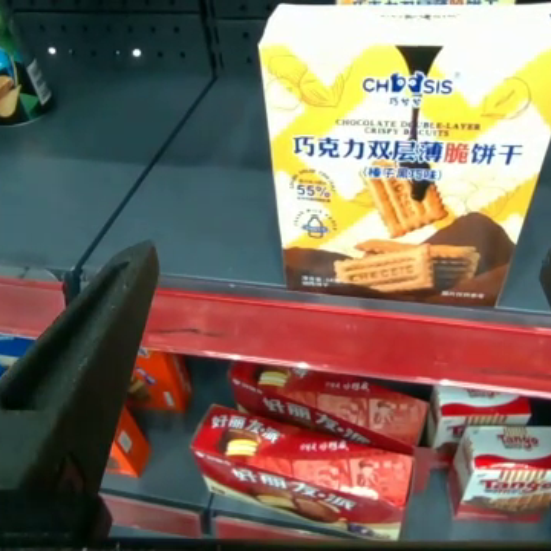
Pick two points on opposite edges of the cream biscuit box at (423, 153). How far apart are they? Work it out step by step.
Physical size ≈ 10.8 cm
Endpoints: (273, 155), (544, 153)
Apparent size = sqrt((544 - 273)^2 + (155 - 153)^2) = 271 px
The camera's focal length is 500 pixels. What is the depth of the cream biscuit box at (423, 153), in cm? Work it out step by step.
Depth = focal length * physical size / apparent size = 500 * 10.8 / 271 = 19.9 cm
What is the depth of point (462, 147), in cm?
19.7
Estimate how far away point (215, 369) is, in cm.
70.5
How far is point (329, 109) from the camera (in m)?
0.19
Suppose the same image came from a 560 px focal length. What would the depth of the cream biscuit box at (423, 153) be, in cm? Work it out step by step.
Depth = focal length * physical size / apparent size = 560 * 10.8 / 271 = 22.3 cm
